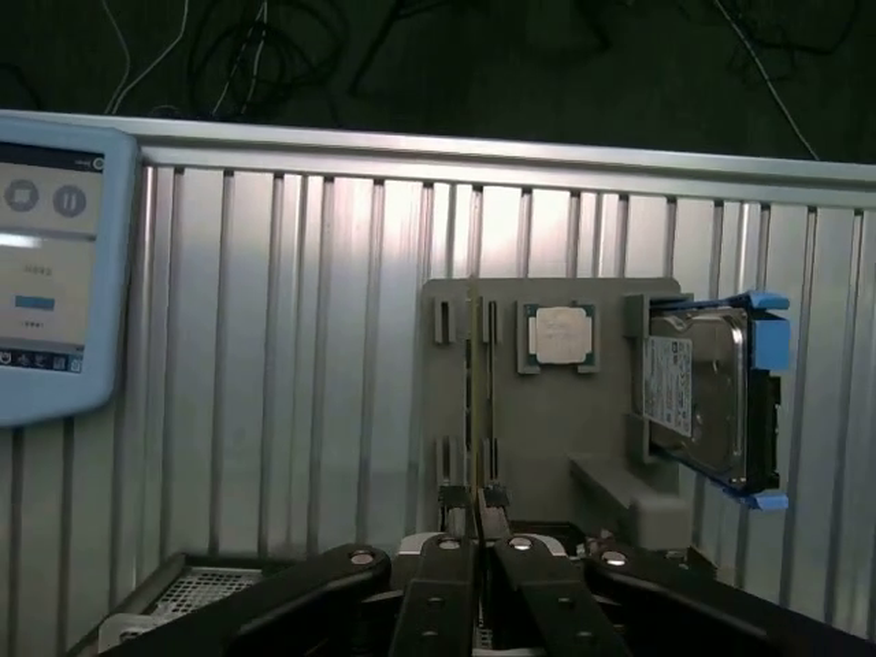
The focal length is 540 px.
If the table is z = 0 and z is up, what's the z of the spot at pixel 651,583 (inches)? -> It's 13.7 in up.
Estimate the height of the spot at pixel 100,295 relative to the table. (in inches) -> Its height is 1.2 in.
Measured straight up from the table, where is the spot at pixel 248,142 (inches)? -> It's 0.0 in up.
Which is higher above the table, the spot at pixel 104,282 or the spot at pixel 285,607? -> It's the spot at pixel 285,607.
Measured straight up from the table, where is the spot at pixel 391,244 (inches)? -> Its height is 0.0 in.
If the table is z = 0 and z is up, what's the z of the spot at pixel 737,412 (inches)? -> It's 6.0 in up.
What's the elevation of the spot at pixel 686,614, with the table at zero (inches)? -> Its height is 13.9 in.
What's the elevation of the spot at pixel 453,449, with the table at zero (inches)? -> Its height is 1.0 in.
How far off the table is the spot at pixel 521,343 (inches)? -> It's 0.8 in up.
